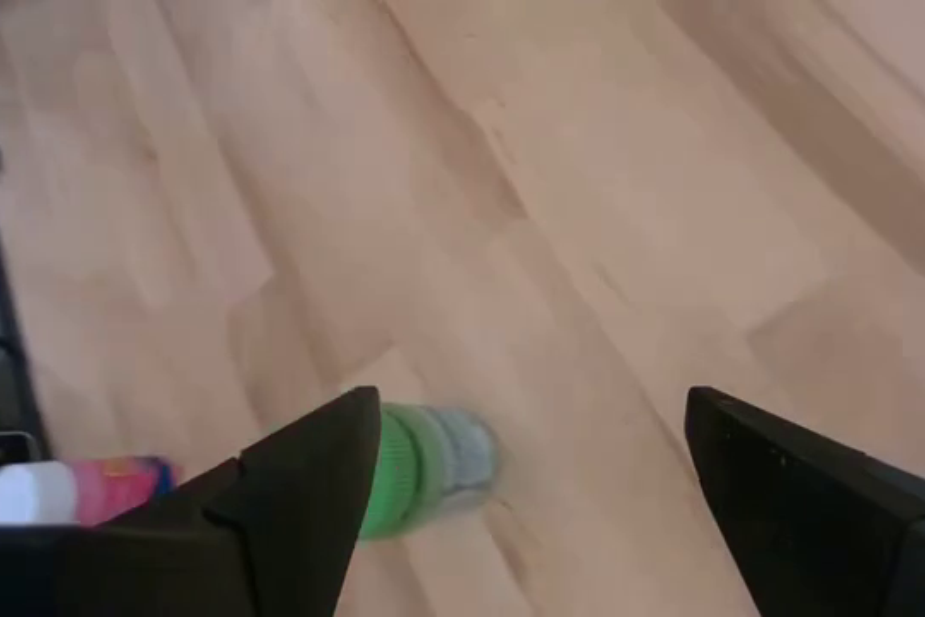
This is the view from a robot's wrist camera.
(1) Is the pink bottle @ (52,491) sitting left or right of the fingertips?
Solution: left
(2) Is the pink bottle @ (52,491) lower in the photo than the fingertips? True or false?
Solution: True
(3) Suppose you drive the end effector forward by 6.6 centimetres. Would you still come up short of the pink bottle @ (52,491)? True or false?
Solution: True
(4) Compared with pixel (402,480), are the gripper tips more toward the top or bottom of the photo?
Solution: Top
